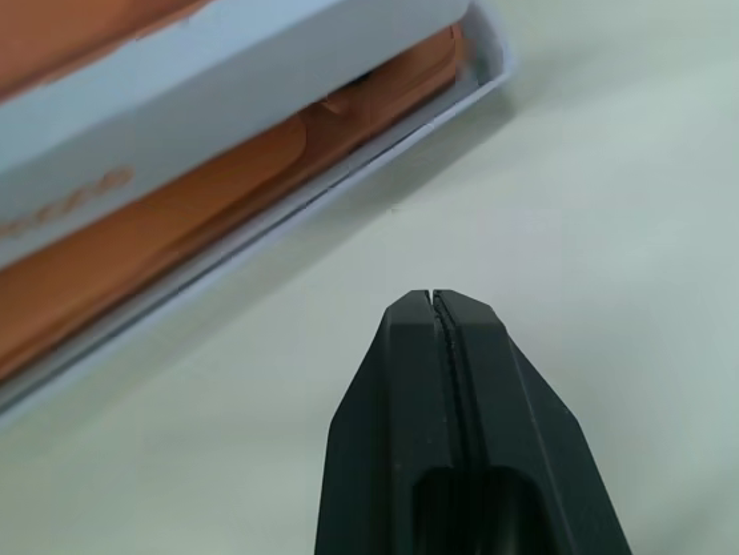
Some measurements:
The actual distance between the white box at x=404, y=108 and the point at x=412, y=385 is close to 97 mm.
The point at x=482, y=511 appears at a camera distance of 60 mm.
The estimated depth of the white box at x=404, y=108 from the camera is 142 mm.
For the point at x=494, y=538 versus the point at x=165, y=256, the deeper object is the point at x=165, y=256.
